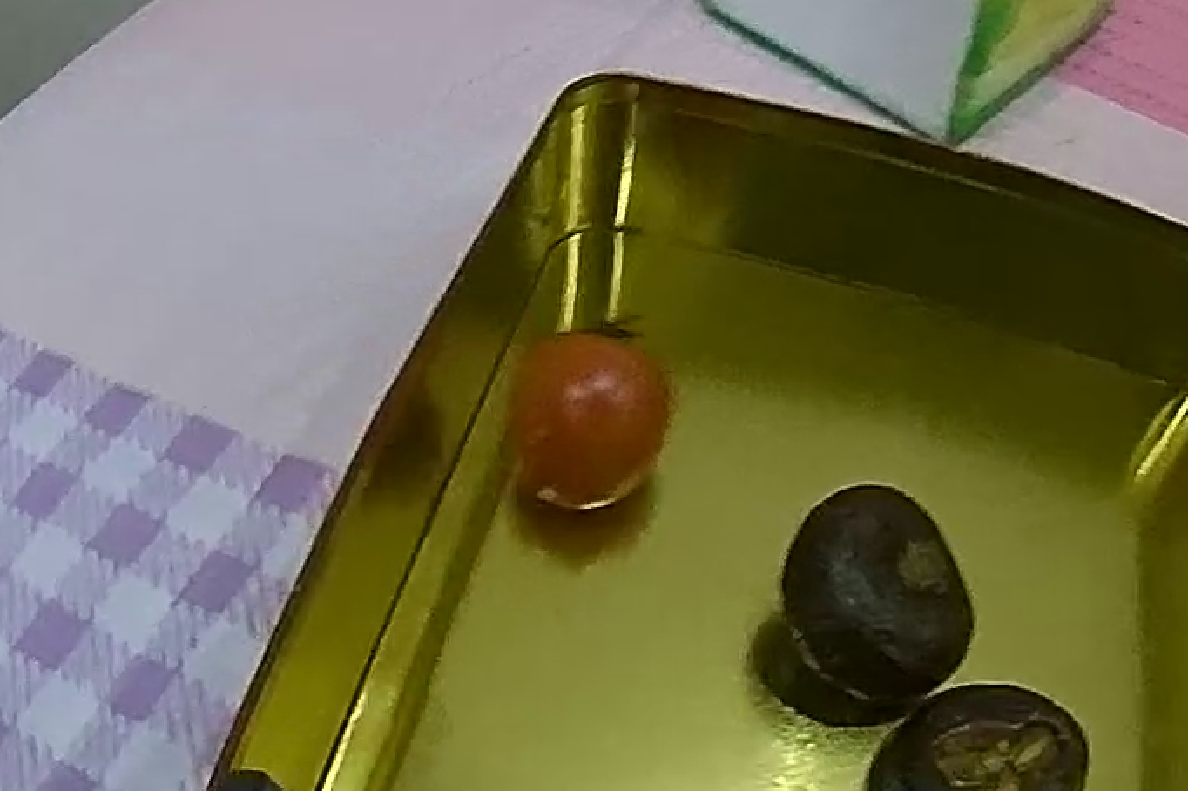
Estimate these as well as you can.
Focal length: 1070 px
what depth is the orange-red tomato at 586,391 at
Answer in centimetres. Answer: 20.0 centimetres
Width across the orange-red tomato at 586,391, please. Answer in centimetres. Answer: 3.0 centimetres
